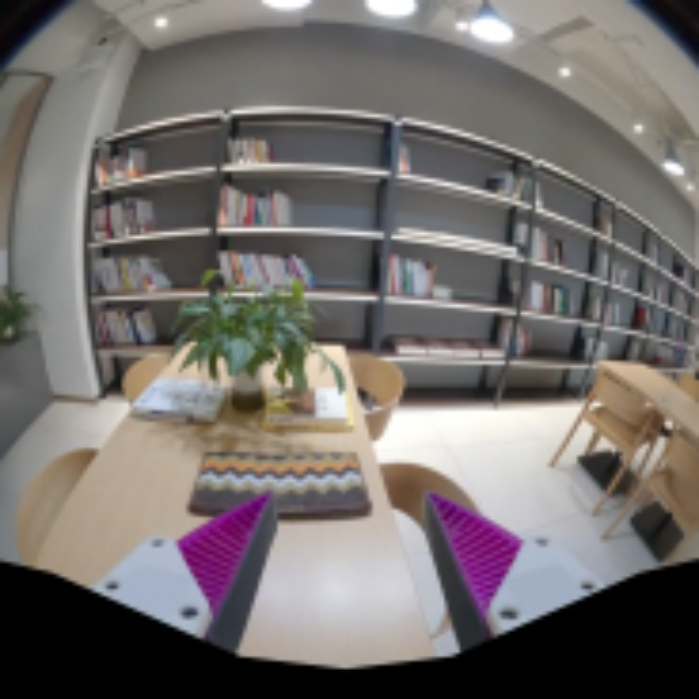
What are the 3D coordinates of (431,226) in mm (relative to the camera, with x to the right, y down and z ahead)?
(587, -896, 2240)

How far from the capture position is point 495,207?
2.23 metres

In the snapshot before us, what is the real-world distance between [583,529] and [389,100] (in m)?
2.97

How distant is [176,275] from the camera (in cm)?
217.5

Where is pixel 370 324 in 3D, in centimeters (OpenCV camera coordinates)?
(15.4, -18.4, 244.9)

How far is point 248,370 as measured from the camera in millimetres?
732

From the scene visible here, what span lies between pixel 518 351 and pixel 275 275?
1.99 m

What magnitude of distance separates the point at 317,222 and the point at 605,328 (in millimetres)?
2724

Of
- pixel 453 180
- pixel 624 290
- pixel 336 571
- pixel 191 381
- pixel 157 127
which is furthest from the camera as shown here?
pixel 624 290

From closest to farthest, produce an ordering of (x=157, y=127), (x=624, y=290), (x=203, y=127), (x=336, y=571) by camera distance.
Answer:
(x=336, y=571) < (x=157, y=127) < (x=203, y=127) < (x=624, y=290)

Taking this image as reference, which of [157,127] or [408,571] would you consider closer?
[408,571]

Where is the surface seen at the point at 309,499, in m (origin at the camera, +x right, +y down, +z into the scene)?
(-0.074, 0.277, 0.569)

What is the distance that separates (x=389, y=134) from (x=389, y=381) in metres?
1.66

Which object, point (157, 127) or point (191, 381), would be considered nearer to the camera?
point (191, 381)

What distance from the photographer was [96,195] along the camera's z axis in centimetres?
171.8

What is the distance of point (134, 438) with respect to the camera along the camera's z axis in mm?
679

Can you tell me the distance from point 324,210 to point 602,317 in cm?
254.4

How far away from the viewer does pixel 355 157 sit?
6.624 feet

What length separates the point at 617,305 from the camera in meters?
2.50

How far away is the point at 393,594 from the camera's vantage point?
399 millimetres

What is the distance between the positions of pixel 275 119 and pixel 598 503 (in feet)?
10.20

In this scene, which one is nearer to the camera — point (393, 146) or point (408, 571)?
point (408, 571)

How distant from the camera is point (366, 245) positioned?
230.7 centimetres
